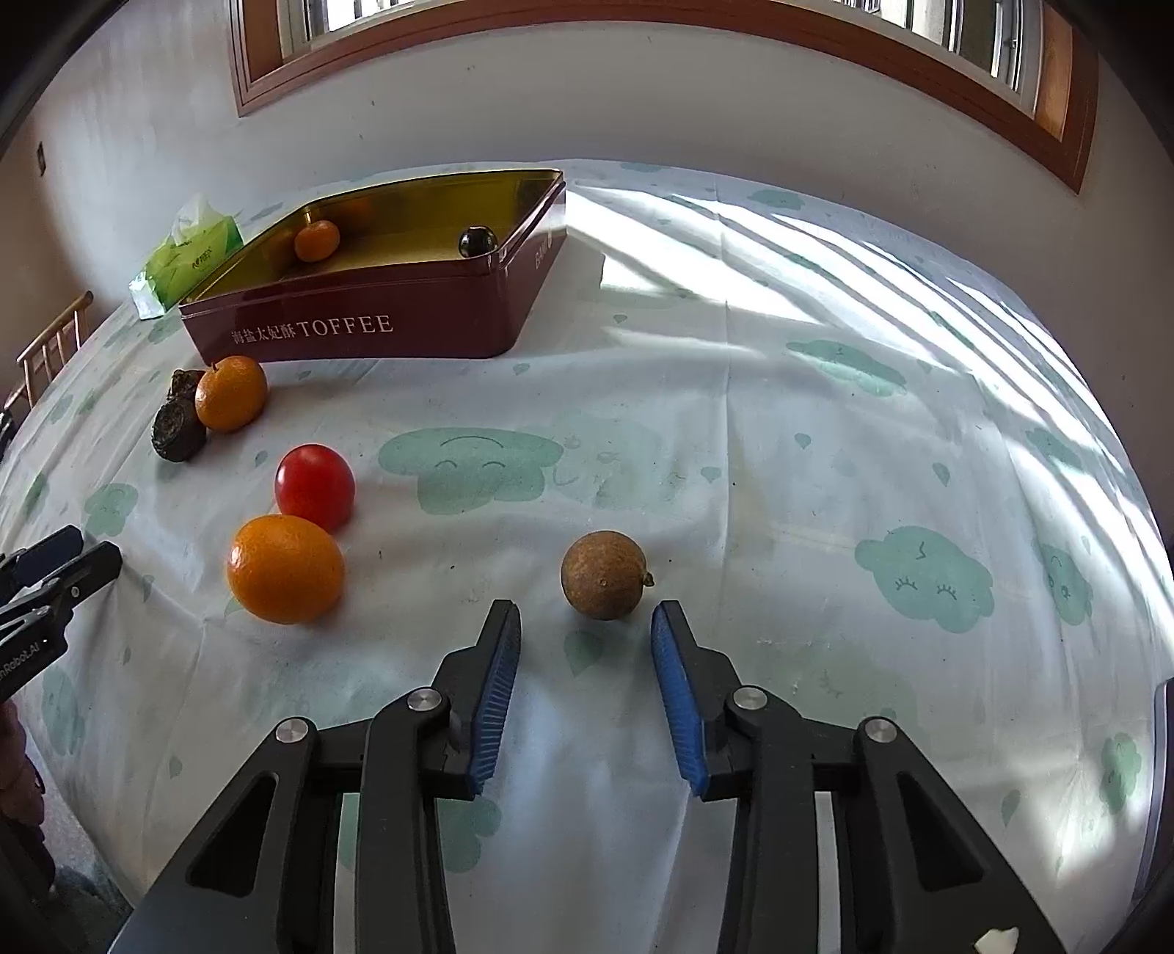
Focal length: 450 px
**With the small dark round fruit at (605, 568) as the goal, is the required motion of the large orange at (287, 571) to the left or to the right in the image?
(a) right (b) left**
a

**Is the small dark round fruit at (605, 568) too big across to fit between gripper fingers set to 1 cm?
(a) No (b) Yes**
b

